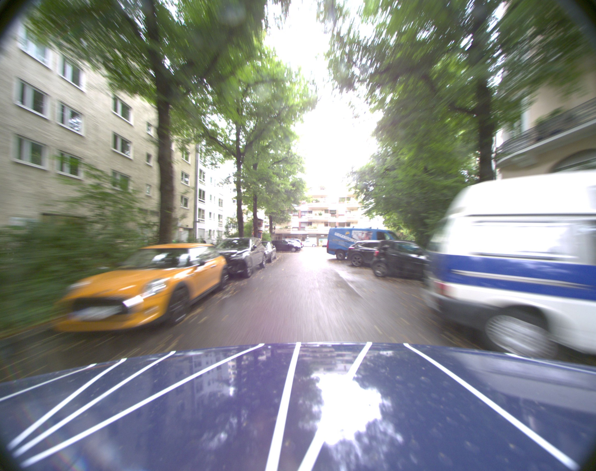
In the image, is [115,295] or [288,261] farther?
[288,261]

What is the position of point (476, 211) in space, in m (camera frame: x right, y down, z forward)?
(2.42, -0.36, 2.85)

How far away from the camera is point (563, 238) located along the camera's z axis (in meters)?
2.41

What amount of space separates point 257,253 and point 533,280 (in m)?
8.73

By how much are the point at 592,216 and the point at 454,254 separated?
1.38 metres

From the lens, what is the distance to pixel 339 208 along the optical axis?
46453 mm

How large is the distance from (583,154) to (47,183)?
27156 mm

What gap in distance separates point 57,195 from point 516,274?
62.1 ft

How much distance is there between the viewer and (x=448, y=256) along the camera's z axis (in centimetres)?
287

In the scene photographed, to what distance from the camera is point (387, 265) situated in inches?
318

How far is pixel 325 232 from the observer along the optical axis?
4685cm

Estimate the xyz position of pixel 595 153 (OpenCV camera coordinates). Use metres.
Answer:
(13.43, -3.80, 9.50)

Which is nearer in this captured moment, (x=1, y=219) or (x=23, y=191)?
(x=1, y=219)

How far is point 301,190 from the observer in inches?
1019

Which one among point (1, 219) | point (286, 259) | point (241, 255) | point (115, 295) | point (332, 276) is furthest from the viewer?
point (286, 259)

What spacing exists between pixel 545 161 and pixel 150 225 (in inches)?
890

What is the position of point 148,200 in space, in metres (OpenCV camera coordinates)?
(-13.42, -3.35, 18.67)

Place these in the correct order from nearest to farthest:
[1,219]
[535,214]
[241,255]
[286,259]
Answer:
[535,214], [241,255], [1,219], [286,259]

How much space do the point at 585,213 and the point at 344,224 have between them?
51.6m

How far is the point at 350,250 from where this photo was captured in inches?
461

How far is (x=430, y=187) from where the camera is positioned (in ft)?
44.5

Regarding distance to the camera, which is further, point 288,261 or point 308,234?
point 308,234

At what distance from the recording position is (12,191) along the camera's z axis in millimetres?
9990
